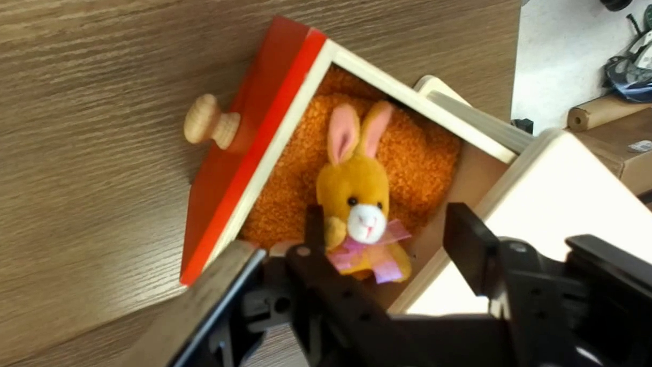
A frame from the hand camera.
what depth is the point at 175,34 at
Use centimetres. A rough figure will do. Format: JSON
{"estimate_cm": 20}
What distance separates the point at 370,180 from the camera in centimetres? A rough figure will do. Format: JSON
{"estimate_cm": 18}
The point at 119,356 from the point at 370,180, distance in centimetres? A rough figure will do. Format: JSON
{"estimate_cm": 26}
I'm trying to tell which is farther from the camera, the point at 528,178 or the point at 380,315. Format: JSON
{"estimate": "point at 528,178"}
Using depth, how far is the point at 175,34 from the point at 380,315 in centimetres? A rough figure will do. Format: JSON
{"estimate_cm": 18}
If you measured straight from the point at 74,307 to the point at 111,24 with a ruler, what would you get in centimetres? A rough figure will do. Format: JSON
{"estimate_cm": 19}
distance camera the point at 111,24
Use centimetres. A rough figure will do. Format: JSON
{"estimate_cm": 19}
